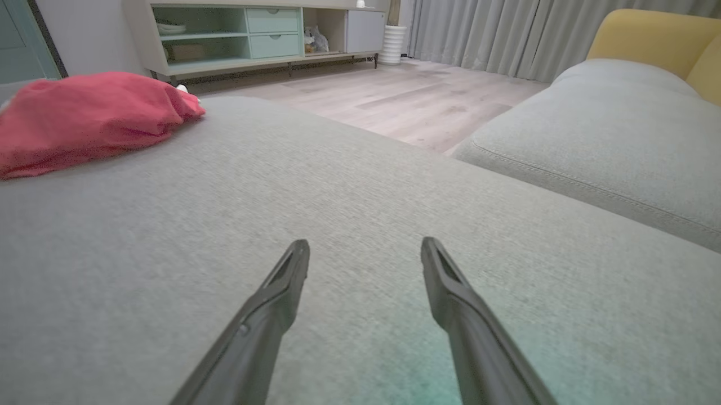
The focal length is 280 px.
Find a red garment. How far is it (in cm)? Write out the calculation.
Position in the image: (79, 118)
Edges: (85, 76), (105, 156)
Size in the image = sqrt((105 - 85)**2 + (156 - 76)**2) = 82 px
Physical size ~ 6.9 cm
Distance from the camera = focal length * physical size / size in the image = 280 * 6.9 / 82 = 23.6 cm
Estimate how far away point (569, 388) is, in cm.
10.4
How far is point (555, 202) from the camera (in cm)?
23.5
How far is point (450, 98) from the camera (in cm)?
199.0
